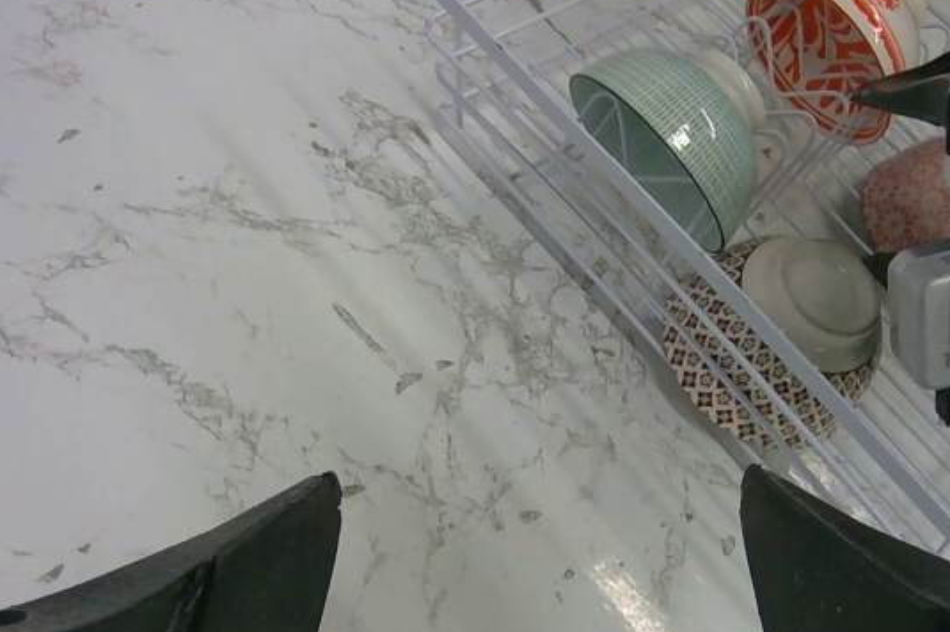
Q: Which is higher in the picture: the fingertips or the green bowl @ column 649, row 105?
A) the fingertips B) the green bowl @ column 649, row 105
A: B)
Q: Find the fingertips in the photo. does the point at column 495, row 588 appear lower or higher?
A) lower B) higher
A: A)
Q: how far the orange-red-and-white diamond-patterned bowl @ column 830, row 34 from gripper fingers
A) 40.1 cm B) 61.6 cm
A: A)
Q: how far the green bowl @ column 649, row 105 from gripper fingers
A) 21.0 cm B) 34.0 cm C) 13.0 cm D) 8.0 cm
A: A)
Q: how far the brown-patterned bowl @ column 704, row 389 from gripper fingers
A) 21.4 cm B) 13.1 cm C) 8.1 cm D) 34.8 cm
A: A)
